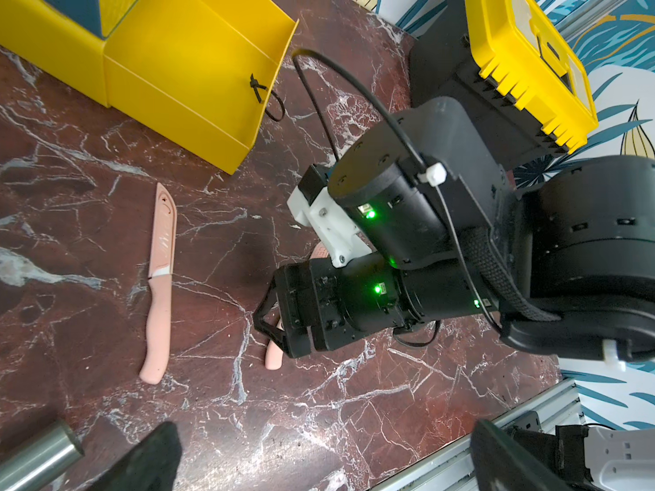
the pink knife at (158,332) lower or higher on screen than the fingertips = higher
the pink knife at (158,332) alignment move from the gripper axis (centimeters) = 14.3 left, 7.7 down
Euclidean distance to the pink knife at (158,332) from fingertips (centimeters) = 21.6
